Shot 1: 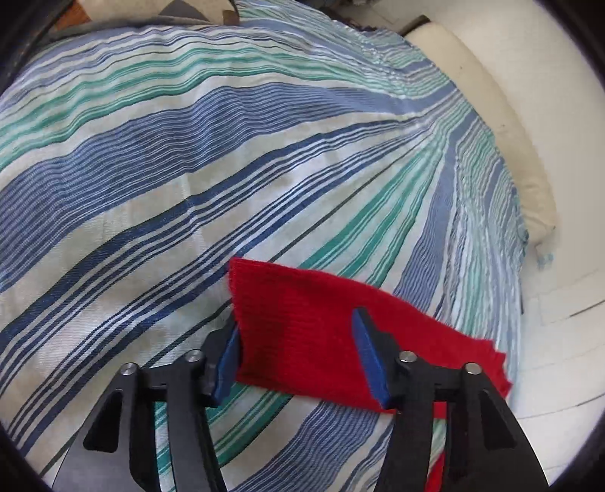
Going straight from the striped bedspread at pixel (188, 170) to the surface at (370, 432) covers 19.7 cm.
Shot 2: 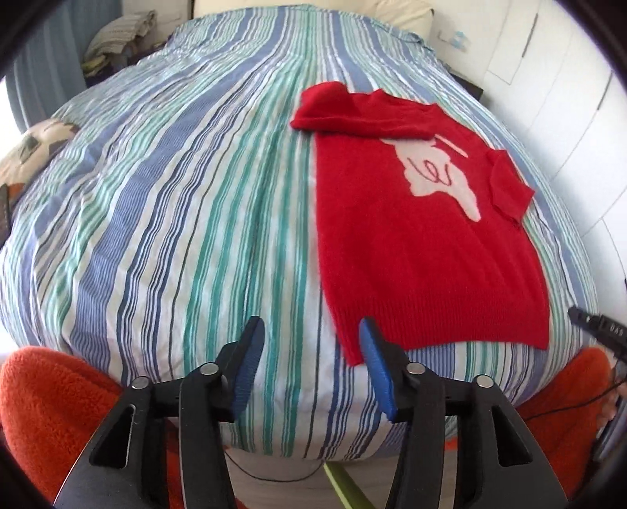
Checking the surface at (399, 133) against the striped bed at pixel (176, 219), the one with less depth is the striped bed at pixel (176, 219).
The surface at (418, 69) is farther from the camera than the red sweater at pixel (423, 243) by 51.7 cm.
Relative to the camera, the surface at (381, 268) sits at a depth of 20.5 cm.
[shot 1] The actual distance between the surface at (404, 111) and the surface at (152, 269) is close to 54.1 cm.
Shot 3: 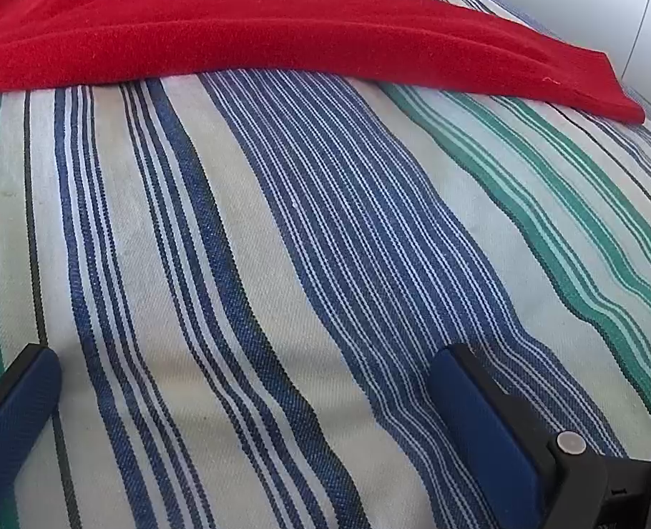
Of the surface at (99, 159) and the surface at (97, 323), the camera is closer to the surface at (97, 323).
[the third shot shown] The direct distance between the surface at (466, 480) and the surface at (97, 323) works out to 8.9 cm.
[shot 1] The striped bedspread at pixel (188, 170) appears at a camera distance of 11.4 cm.
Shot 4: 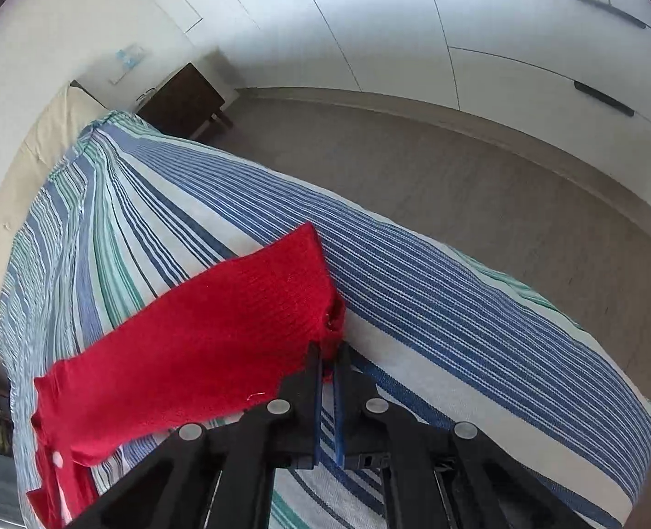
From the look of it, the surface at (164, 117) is 108.4 cm from the camera.
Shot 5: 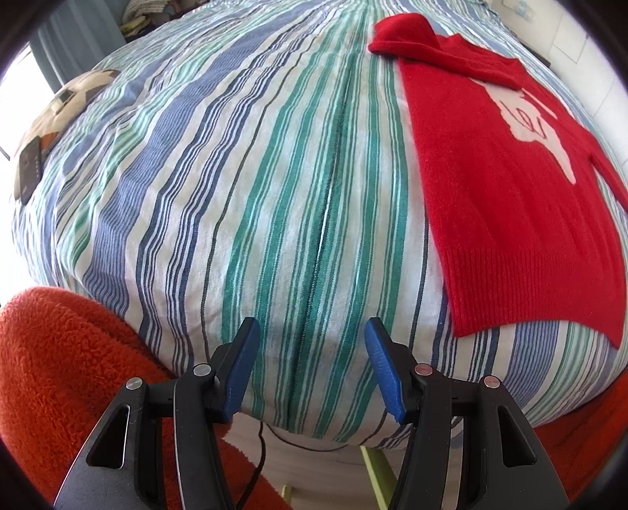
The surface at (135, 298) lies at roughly 13.8 cm from the camera.
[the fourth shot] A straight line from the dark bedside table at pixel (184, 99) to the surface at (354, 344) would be 148.5 cm long.
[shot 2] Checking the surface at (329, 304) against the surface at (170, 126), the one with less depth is the surface at (329, 304).
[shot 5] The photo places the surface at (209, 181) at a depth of 14.9 cm.
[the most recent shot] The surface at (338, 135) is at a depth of 15.7 cm.
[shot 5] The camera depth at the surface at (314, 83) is 18.5 cm.
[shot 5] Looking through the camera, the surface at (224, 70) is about 21.0 cm away.
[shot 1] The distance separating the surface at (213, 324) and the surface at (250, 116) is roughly 13.7 cm.
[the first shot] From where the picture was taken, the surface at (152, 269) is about 8.9 cm away.
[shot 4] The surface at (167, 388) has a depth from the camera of 12.8 cm.
